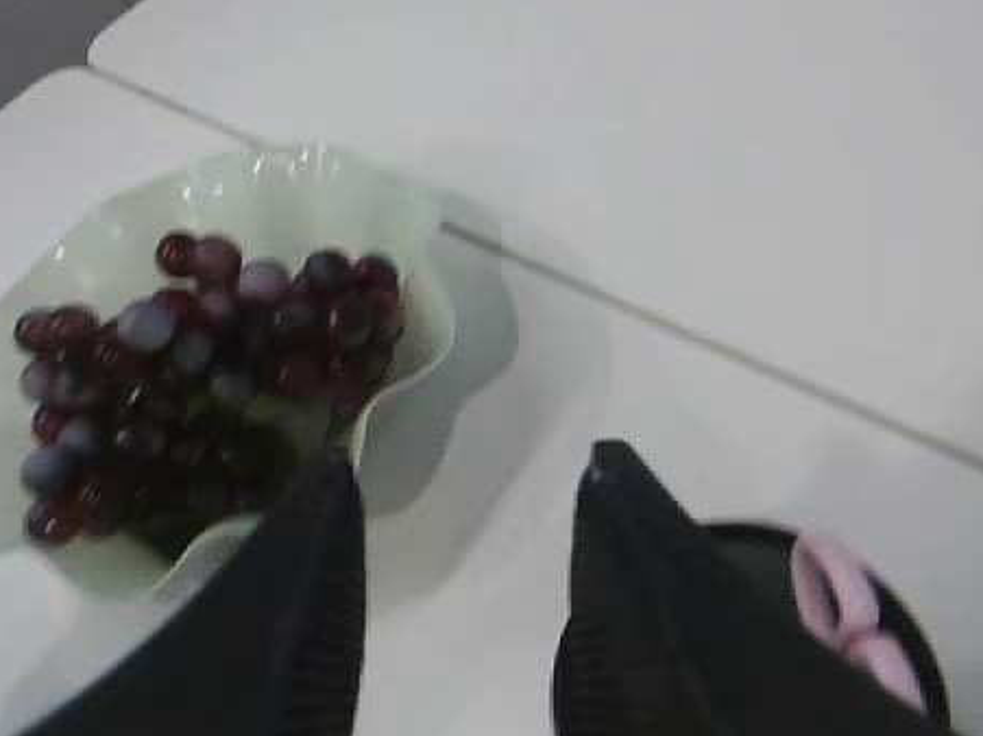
the grape seen at (149, 323) offset from fingertips along pointing direction: 8.7in
the grape seen at (149, 323) side relative to gripper (left/right): left
